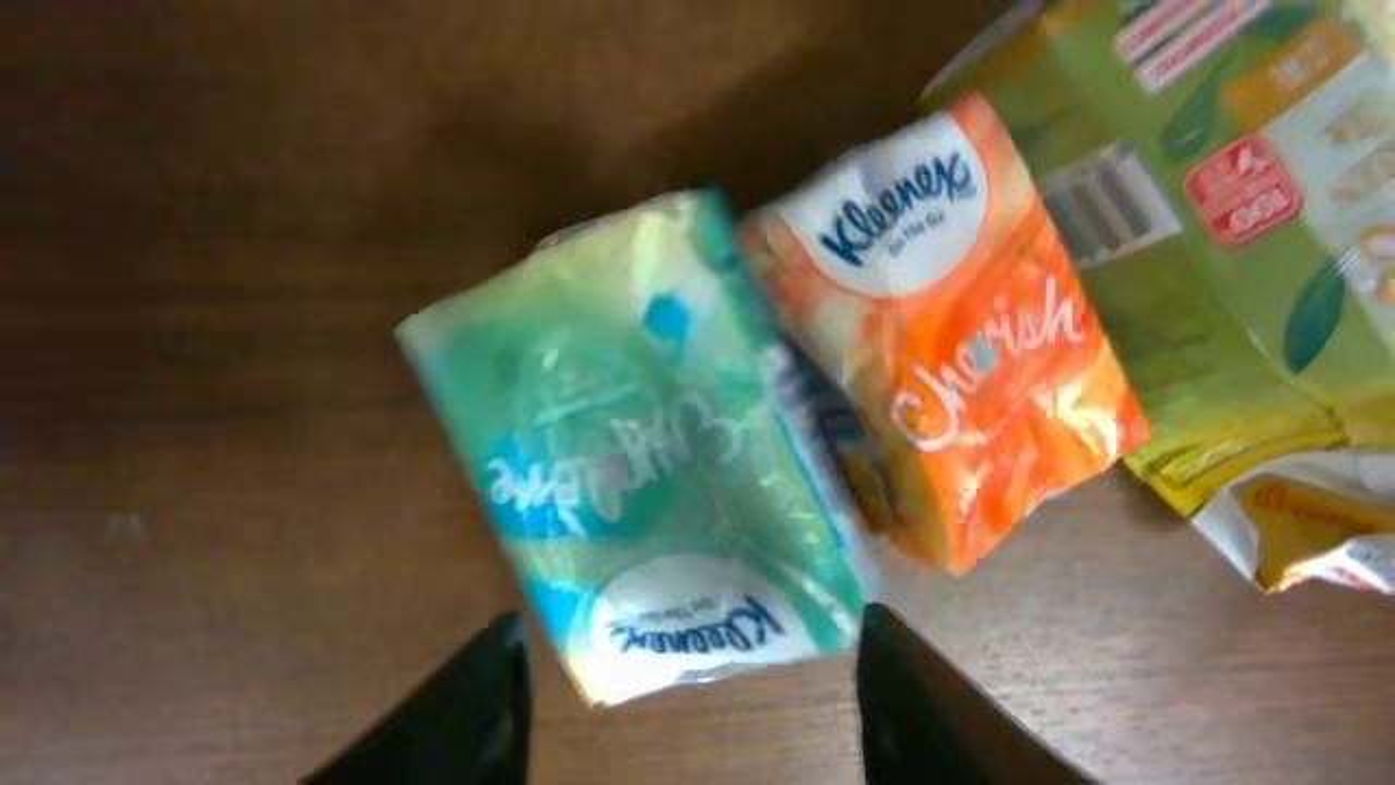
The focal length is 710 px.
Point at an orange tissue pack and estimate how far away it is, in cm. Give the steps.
Location: (960, 352)
Edge pixels: (855, 150), (1027, 513)
Apparent span = √((1027 − 855)² + (513 − 150)²) = 402 px
True span ≈ 7.3 cm
Distance = focal length × true span / apparent span = 710 × 7.3 / 402 = 12.9 cm
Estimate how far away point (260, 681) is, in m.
0.13
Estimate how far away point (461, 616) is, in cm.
14.0
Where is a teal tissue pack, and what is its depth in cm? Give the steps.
Location: (635, 467)
Edge pixels: (550, 244), (744, 668)
Apparent span = √((744 − 550)² + (668 − 244)²) = 466 px
True span ≈ 7.7 cm
Distance = focal length × true span / apparent span = 710 × 7.7 / 466 = 11.7 cm
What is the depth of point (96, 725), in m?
0.13
